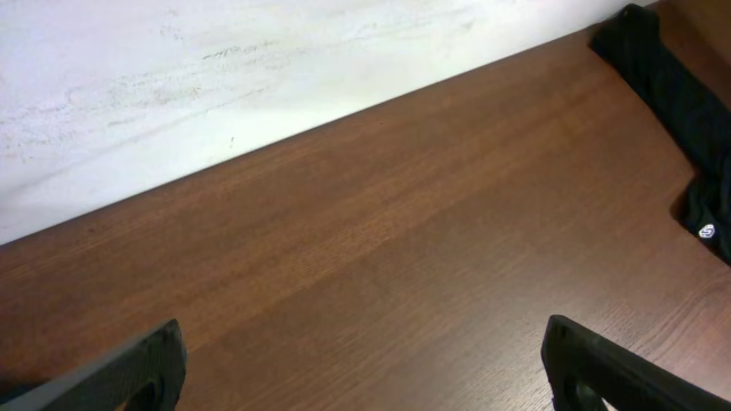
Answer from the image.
please estimate depth for the point at (29, 370)
Give it in metres. 0.273
Please report the distance between the lens and the point at (607, 89). Give it in metres. 0.577
The point at (374, 69) is how far from the point at (222, 105), in metres? 0.156
Depth of the point at (56, 254) from the viewer, in metres? 0.304
distance camera the point at (374, 69)
Give it in metres. 0.370
Compared with the point at (597, 225), is the point at (242, 95) closer to the camera? (yes/no) yes
The point at (29, 370) and the point at (56, 254): distance, in metres? 0.088
